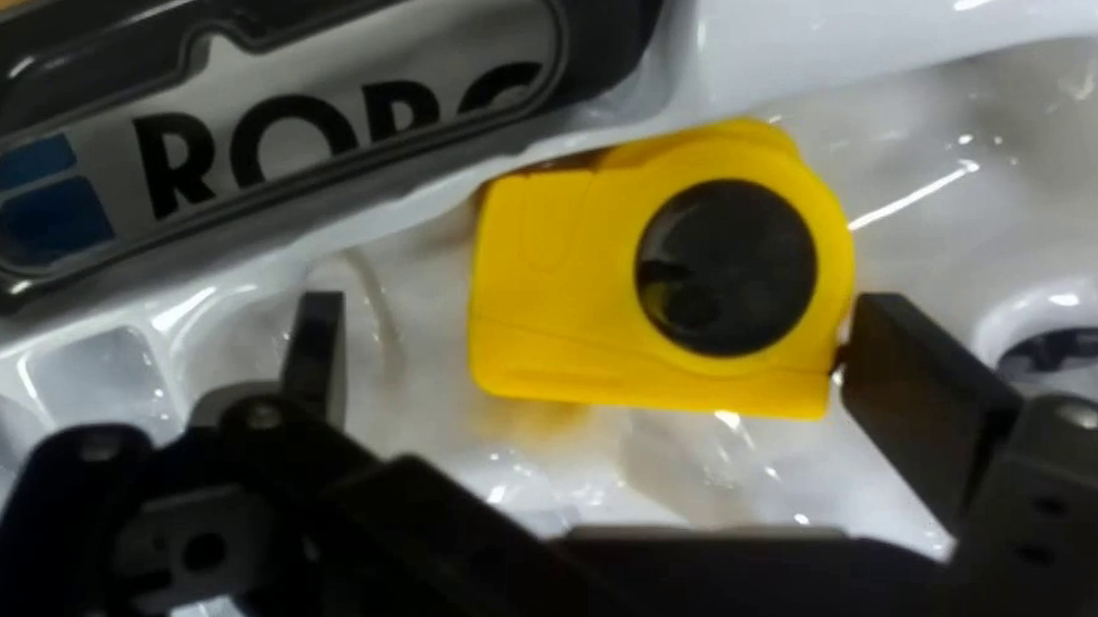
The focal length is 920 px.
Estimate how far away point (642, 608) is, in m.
0.077
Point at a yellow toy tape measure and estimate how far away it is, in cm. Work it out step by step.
Pixel: (664, 252)
Endpoints: (476, 248), (853, 274)
Size in pixels = sqrt((853 - 476)^2 + (274 - 248)^2) = 378 px
Real size ≈ 6.5 cm
Depth = focal length * real size / size in pixels = 920 * 6.5 / 378 = 15.8 cm
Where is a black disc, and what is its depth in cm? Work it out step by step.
Pixel: (725, 262)
Endpoints: (636, 268), (816, 268)
Size in pixels = 816 - 636 = 180 px
Real size ≈ 3.1 cm
Depth = focal length * real size / size in pixels = 920 * 3.1 / 180 = 15.8 cm
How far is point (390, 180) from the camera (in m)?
0.163
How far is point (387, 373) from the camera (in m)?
0.189
